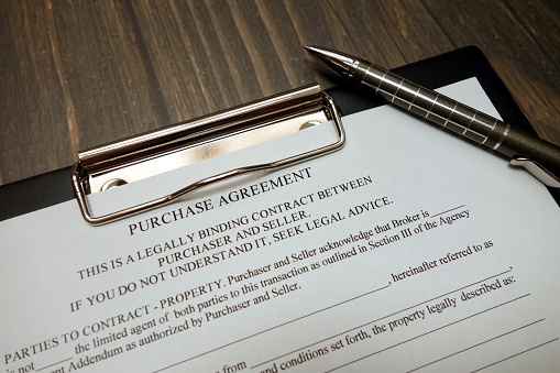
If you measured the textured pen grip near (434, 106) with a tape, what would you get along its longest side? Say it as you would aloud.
Six centimetres.
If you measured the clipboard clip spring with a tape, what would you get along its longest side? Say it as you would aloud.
Ten centimetres.
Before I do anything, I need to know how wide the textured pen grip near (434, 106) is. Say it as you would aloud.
One centimetre.
